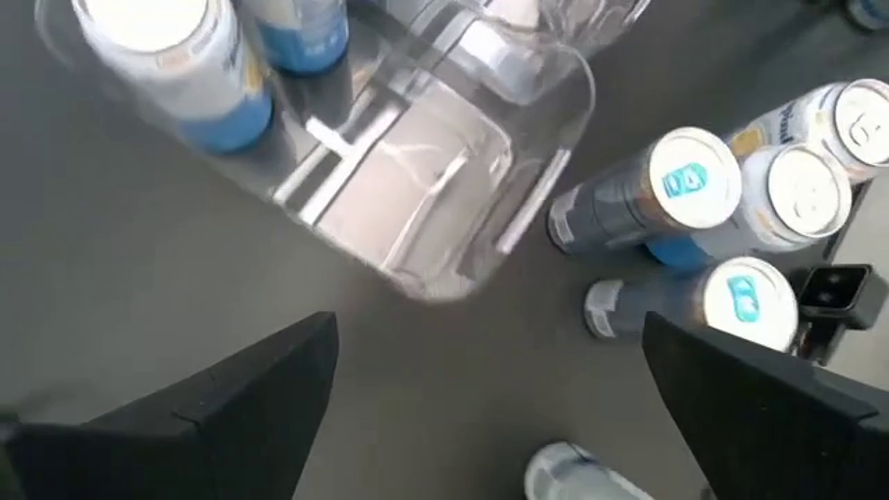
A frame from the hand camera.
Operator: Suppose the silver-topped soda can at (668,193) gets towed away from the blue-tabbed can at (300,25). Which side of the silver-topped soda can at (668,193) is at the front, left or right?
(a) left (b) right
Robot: b
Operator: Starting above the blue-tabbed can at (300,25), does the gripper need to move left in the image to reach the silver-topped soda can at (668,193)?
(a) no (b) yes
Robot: a
